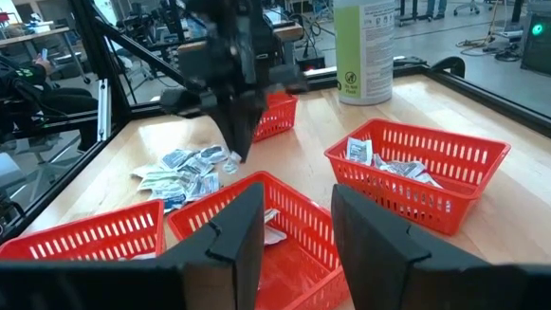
- range offset the surface at column 449, row 127 behind the surface at column 324, row 187: 80mm
- the surface at column 347, row 22 / the surface at column 472, row 36 distance: 3445mm
- depth margin the surface at column 472, row 36 over the surface at column 521, row 239: 2938mm
- lens-to-surface at column 516, row 43 distance: 2783mm
- sensor-to-surface at column 347, row 22 distance: 528mm
